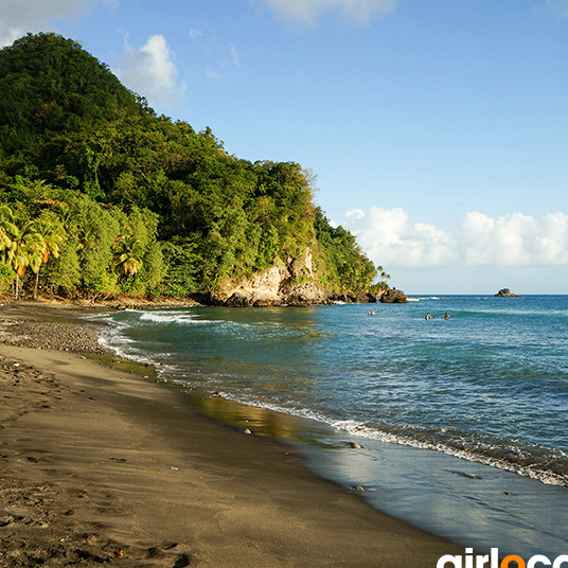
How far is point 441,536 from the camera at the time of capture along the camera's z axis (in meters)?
4.12

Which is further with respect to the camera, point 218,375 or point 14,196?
point 14,196

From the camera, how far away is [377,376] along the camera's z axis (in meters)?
13.8

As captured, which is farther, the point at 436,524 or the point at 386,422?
the point at 386,422

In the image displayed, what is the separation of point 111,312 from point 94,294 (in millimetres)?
10732

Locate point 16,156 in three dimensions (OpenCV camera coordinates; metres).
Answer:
(-47.98, -22.90, 77.59)

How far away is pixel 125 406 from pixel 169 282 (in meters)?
56.6

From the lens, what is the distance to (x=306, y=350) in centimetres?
1945

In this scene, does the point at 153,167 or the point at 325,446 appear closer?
the point at 325,446

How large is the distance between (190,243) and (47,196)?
2161 cm

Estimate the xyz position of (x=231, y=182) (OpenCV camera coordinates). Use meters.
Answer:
(-9.13, -17.59, 75.56)

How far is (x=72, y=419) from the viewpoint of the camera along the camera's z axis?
7.03 m

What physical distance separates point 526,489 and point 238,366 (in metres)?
10.8

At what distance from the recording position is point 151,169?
75.3 m

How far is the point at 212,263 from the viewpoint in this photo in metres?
66.5

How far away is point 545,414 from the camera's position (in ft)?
31.0

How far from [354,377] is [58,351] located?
34.8ft

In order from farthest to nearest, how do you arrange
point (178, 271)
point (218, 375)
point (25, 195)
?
point (178, 271)
point (25, 195)
point (218, 375)

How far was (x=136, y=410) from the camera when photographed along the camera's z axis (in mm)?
8409

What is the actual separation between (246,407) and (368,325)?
27.4m

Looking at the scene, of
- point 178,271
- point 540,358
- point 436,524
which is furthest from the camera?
point 178,271

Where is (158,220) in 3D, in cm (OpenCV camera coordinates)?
(-2018, -1013, 6989)

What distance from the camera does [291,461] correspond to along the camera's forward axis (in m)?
6.14
